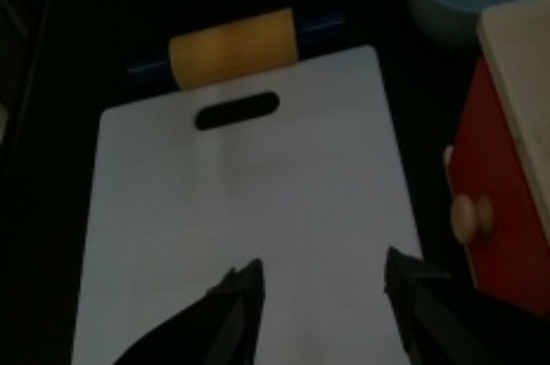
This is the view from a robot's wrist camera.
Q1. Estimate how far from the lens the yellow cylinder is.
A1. roughly 320 millimeters

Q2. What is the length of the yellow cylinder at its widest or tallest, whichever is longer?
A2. roughly 111 millimeters

